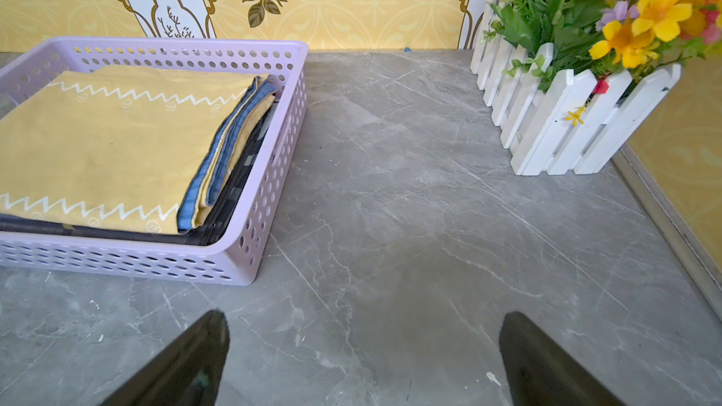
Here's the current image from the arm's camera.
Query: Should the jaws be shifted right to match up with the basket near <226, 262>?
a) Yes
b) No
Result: b
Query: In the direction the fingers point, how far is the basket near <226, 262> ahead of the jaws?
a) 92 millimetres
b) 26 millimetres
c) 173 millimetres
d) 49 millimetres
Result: a
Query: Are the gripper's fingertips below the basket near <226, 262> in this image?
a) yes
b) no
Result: a
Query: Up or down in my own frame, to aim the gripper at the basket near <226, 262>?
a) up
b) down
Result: b
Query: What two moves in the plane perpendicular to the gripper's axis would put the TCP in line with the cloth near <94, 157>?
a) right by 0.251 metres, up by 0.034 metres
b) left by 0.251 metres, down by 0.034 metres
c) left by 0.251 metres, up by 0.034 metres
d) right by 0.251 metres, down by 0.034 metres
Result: b
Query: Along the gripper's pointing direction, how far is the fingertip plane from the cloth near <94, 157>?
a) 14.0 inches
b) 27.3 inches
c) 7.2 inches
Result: c
